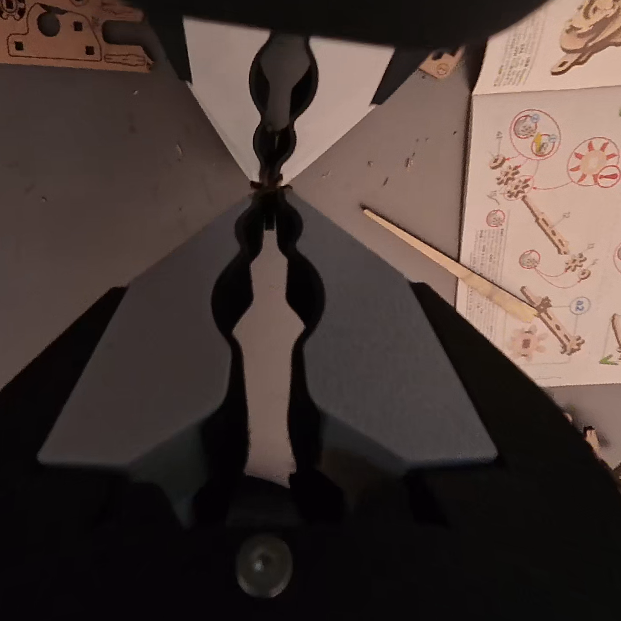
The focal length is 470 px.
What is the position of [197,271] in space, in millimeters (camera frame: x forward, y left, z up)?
(98, 25, 9)

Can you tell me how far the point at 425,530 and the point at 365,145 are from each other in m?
0.177

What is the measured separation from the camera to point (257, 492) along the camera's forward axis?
0.290 metres

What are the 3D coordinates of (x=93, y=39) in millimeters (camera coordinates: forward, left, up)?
(173, 91, 114)

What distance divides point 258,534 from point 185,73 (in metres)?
0.126

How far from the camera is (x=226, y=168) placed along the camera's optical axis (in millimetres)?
205

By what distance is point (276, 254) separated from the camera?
0.750 feet

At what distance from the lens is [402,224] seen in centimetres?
22.5

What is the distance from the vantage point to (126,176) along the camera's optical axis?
20.4cm

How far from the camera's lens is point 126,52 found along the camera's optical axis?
0.580 feet

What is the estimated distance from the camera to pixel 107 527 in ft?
0.204

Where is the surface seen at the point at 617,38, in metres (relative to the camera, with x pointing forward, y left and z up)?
(0.181, -0.120, 0.109)

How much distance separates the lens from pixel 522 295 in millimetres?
247

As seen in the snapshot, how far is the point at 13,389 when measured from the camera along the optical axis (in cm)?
7.3
